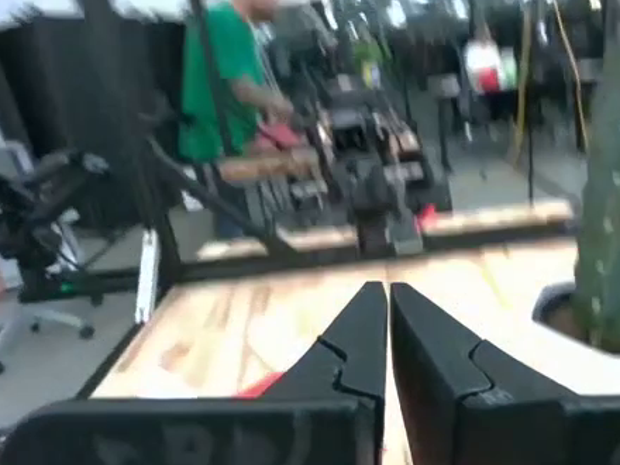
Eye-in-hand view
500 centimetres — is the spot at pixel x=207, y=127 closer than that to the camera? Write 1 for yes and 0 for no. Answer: 1
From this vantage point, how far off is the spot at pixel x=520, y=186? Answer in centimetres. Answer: 350 centimetres
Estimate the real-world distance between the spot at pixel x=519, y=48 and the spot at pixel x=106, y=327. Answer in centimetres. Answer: 390 centimetres
